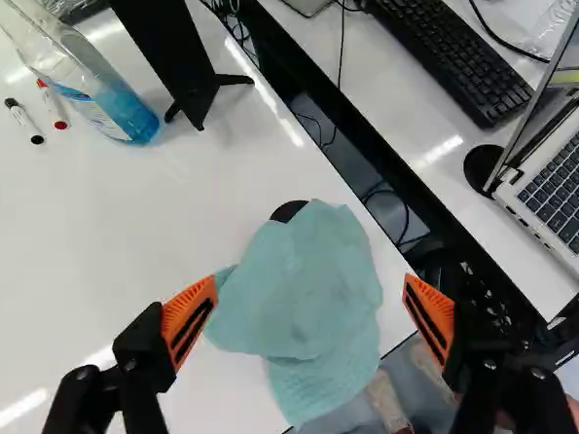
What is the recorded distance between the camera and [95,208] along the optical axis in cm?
35.5

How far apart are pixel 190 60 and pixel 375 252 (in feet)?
1.041

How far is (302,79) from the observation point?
44.5 centimetres

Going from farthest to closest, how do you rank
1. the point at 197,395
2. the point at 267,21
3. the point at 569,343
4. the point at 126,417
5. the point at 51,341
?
the point at 569,343 > the point at 267,21 > the point at 51,341 > the point at 197,395 > the point at 126,417

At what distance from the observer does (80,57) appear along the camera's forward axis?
273mm

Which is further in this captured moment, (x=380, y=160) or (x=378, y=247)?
(x=380, y=160)

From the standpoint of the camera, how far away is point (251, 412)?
0.257 metres

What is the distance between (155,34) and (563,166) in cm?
52.3

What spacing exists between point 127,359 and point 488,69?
0.542m

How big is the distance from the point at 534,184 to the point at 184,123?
520mm

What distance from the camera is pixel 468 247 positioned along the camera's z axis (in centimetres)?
30.5

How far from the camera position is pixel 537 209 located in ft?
0.911

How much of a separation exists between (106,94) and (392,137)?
38.1cm

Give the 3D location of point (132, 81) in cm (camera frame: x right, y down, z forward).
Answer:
(-26.7, -23.2, 42.7)

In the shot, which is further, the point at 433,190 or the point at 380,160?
the point at 380,160

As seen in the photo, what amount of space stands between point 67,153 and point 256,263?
1.189 feet

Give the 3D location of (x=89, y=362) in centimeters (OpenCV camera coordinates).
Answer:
(-24.6, 17.9, 28.8)

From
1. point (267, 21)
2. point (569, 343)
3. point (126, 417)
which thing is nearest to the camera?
point (126, 417)

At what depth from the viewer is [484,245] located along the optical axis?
288 mm

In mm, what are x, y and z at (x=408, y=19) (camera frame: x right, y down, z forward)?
(195, -323, 378)

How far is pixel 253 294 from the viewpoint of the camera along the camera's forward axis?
26.8cm

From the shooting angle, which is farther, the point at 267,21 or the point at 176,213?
the point at 267,21

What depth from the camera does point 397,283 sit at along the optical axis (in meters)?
0.287
